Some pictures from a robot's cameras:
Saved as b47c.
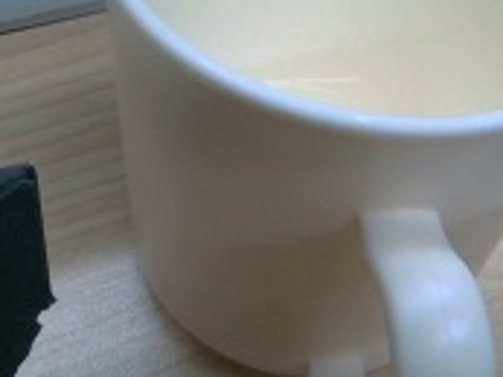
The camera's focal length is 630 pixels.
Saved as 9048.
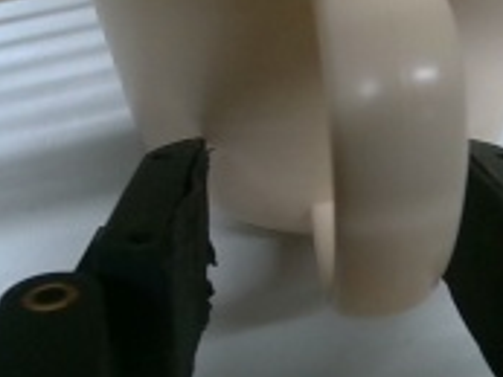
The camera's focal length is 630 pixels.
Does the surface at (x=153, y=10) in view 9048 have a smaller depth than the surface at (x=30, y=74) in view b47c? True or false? True.
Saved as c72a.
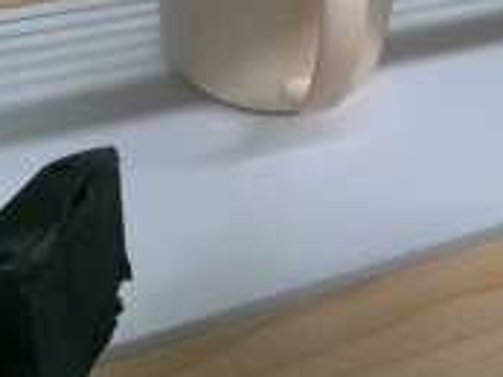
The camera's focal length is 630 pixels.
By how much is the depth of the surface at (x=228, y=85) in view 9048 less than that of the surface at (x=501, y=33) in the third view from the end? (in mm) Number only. 31
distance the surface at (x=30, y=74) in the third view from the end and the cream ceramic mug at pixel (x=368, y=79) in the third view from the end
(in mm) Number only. 103
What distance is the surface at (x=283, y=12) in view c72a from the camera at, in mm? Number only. 183
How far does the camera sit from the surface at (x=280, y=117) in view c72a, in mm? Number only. 225
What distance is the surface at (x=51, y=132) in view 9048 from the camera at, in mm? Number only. 152
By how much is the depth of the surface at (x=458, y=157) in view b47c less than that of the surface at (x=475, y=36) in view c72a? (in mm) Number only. 179
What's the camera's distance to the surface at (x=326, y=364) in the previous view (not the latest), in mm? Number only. 120
